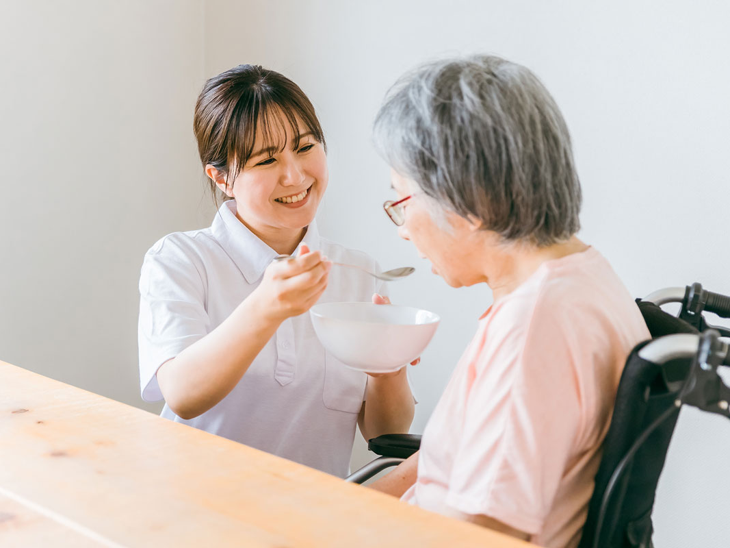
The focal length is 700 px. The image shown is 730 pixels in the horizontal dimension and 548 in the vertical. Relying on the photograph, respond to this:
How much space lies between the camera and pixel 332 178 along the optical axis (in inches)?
101

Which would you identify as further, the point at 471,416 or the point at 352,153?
the point at 352,153

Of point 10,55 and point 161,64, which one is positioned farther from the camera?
point 161,64

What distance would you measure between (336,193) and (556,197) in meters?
1.73

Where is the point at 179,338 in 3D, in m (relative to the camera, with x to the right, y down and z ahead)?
(-0.36, 0.12, 1.35)

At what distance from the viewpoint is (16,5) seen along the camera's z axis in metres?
2.28

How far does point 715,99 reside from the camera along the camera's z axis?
5.68 ft

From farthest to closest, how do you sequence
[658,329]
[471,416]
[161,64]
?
1. [161,64]
2. [658,329]
3. [471,416]

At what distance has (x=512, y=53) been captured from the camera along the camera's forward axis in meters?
2.06

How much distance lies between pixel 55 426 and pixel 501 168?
2.17 feet

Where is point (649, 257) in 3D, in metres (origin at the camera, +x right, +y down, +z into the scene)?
(0.77, -0.04, 1.88)

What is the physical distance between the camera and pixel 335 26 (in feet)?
8.11

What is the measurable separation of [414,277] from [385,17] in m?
0.87

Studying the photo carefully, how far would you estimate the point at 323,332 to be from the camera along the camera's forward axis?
1116mm

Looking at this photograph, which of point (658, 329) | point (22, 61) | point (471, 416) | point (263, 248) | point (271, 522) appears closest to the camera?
point (271, 522)

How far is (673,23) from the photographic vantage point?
1.77 meters

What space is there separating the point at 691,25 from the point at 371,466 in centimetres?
134

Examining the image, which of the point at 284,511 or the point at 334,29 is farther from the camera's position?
the point at 334,29

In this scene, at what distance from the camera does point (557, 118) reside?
858 mm

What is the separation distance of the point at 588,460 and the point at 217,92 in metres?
1.06

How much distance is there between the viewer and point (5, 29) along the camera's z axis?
7.42ft

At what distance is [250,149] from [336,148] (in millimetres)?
1108

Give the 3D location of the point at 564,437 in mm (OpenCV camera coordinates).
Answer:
(220, 180, 769)
